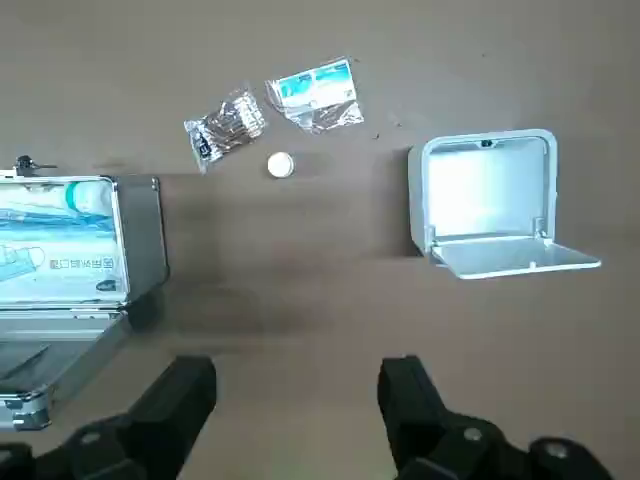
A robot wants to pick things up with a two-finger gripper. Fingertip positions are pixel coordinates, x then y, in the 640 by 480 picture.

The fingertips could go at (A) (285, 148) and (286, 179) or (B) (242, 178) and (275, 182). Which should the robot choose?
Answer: A

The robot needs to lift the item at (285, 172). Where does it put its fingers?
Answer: [[283, 145], [283, 182]]

